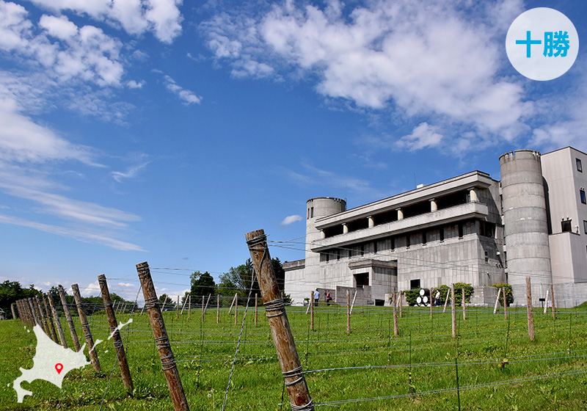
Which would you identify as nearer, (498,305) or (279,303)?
(279,303)

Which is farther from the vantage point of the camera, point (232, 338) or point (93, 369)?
point (232, 338)

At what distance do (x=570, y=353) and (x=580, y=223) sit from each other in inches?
1799

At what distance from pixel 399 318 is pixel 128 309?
128 feet

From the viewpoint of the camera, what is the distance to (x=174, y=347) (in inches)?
584

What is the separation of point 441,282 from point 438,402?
46.6 metres

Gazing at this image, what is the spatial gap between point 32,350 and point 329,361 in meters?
10.6

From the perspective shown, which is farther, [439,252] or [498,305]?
[439,252]

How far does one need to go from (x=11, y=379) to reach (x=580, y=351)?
13.2 meters

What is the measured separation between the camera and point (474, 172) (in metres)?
49.3

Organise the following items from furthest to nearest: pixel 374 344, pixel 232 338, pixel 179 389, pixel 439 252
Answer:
pixel 439 252 > pixel 232 338 > pixel 374 344 > pixel 179 389

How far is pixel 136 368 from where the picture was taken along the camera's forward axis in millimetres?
10984

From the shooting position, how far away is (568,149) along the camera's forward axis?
50906mm

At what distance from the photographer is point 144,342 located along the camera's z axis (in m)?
16.7

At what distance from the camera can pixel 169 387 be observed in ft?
20.7

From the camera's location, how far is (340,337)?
58.5 feet

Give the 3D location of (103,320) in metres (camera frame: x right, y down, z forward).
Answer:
(-13.94, 8.44, 33.56)

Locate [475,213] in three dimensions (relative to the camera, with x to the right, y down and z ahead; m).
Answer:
(19.21, 0.89, 48.09)

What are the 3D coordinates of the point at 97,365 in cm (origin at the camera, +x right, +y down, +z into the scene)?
(-445, 362, 1034)

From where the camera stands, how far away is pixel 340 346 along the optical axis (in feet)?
47.3

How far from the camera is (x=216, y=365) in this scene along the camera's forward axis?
1164 centimetres

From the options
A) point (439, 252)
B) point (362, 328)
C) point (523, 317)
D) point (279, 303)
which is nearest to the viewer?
point (279, 303)

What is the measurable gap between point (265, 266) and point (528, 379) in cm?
621
